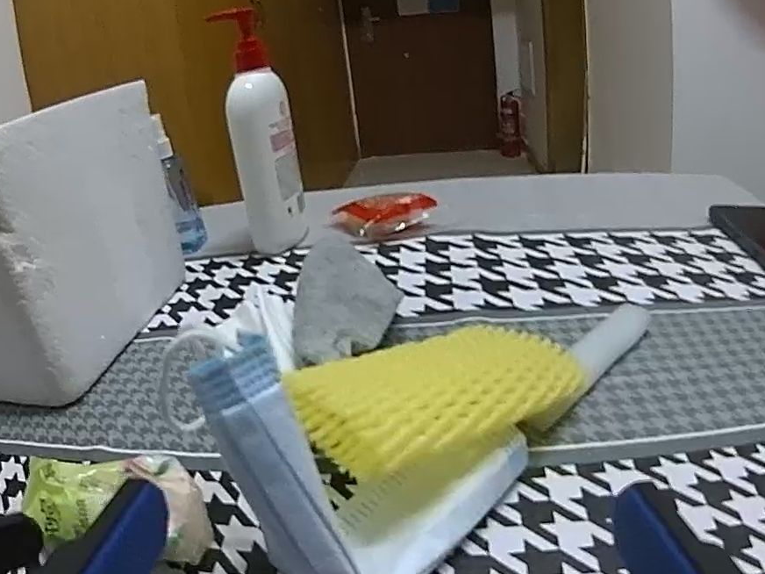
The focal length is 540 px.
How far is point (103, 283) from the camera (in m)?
0.297
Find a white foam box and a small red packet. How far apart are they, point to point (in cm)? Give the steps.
White foam box: at (19, 256), depth ≈ 22.6 cm
Small red packet: at (380, 216), depth ≈ 40.8 cm
Difference in the image plane ≈ 18.9 cm
Depth difference = 40.8 - 22.6 = 18.2 cm
Total distance = √(difference in the image plane² + depth difference²) = √(18.9² + 18.2²) = 26.2 cm
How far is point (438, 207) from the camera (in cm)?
47.5
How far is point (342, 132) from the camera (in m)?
3.308
